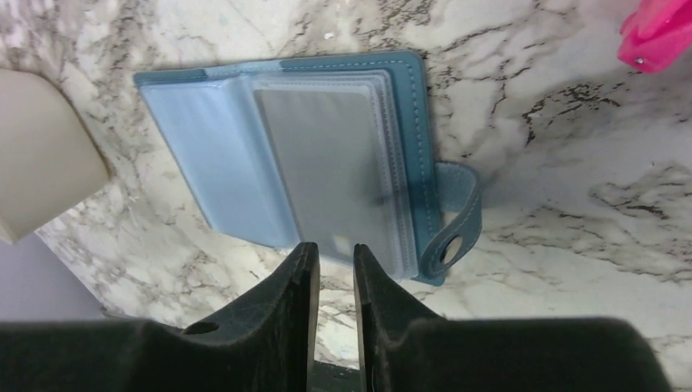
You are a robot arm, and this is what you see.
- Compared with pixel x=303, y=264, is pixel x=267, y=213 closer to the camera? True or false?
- False.
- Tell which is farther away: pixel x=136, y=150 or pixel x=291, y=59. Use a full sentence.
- For pixel x=136, y=150 versus pixel x=291, y=59, the deeper object is pixel x=136, y=150.
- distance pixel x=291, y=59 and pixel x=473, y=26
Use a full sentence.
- The distance separating pixel x=291, y=59 and pixel x=473, y=26 is roughly 7.0 centimeters.
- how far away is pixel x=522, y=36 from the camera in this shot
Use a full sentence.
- Pixel x=522, y=36 appears at a camera distance of 10.6 centimeters.
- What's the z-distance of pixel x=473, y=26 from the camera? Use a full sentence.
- From the viewpoint of this photo, pixel x=473, y=26 is 11.1 centimeters away.
